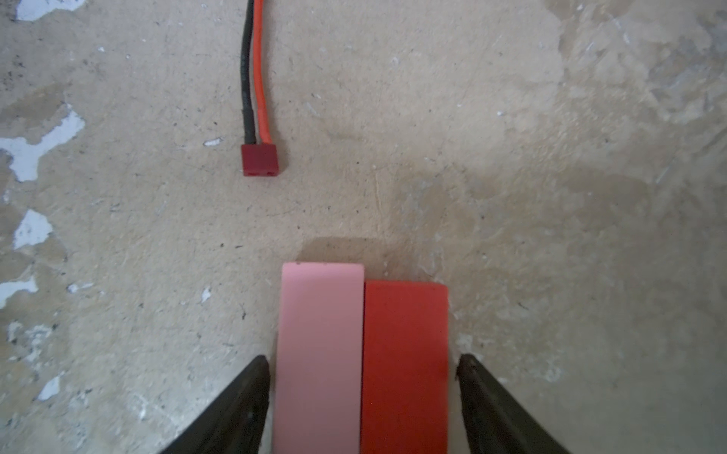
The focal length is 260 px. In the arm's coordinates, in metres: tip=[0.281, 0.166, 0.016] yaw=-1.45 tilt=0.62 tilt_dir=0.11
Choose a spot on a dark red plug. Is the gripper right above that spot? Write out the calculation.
Dark red plug: at (261, 153)
Where the gripper would land: (359, 371)
Gap right in the picture ~ -0.039 m
Gap up in the picture ~ 0.077 m
Picture right, in the arm's axes = (cos(yaw), sin(yaw)) = (cos(-1.45), sin(-1.45)) = (0.121, -0.993)
Picture up, in the arm's axes = (-sin(yaw), cos(yaw)) = (0.993, 0.121)
Move = gap right * picture right + gap up * picture up = -0.039 * (0.121, -0.993) + 0.077 * (0.993, 0.121) = (0.072, 0.048) m
Target = tip + move = (0.281, 0.166) + (0.072, 0.048) = (0.353, 0.214) m
Length of the move = sqrt(0.072**2 + 0.048**2) = 0.087 m
Lined up (within 0.02 m)? 0.087 >= 0.02, so no
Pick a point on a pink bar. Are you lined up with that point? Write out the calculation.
Pink bar: at (316, 415)
Where the gripper would land: (359, 371)
Gap right in the picture ~ -0.014 m
Gap up in the picture ~ -0.009 m
Picture right, in the arm's axes = (cos(yaw), sin(yaw)) = (cos(-1.45), sin(-1.45)) = (0.121, -0.993)
Picture up, in the arm's axes = (-sin(yaw), cos(yaw)) = (0.993, 0.121)
Move = gap right * picture right + gap up * picture up = -0.014 * (0.121, -0.993) + (-0.009) * (0.993, 0.121) = (-0.011, 0.013) m
Target = tip + move = (0.281, 0.166) + (-0.011, 0.013) = (0.270, 0.179) m
Length of the move = sqrt((-0.011)**2 + 0.013**2) = 0.017 m
Lined up (within 0.02 m)? 0.017 < 0.02, so yes
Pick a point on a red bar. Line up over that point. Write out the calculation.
Red bar: at (405, 308)
Where the gripper would land: (359, 371)
Gap right in the picture ~ 0.016 m
Gap up in the picture ~ 0.022 m
Picture right, in the arm's axes = (cos(yaw), sin(yaw)) = (cos(-1.45), sin(-1.45)) = (0.121, -0.993)
Picture up, in the arm's axes = (-sin(yaw), cos(yaw)) = (0.993, 0.121)
Move = gap right * picture right + gap up * picture up = 0.016 * (0.121, -0.993) + 0.022 * (0.993, 0.121) = (0.024, -0.013) m
Target = tip + move = (0.281, 0.166) + (0.024, -0.013) = (0.305, 0.153) m
Length of the move = sqrt(0.024**2 + (-0.013)**2) = 0.027 m
Lined up before the move (within 0.02 m)? 0.027 >= 0.02, so no
